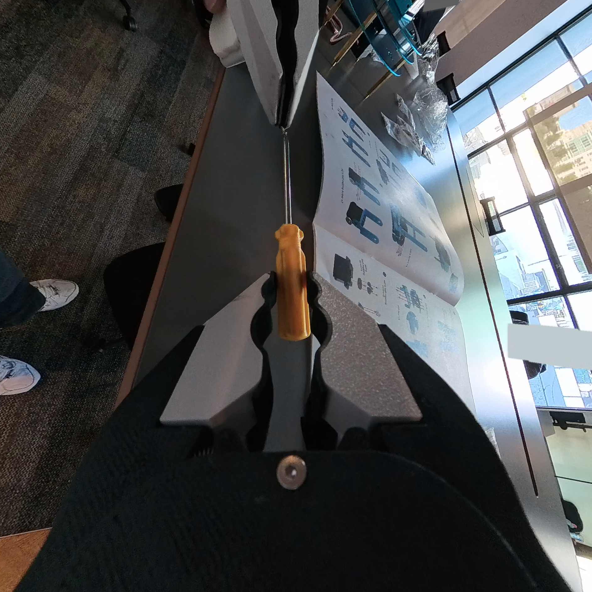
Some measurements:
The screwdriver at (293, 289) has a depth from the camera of 14 centimetres.
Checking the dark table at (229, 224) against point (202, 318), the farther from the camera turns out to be the dark table at (229, 224).
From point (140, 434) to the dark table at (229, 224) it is 12 centimetres.
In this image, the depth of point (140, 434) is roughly 6 centimetres.
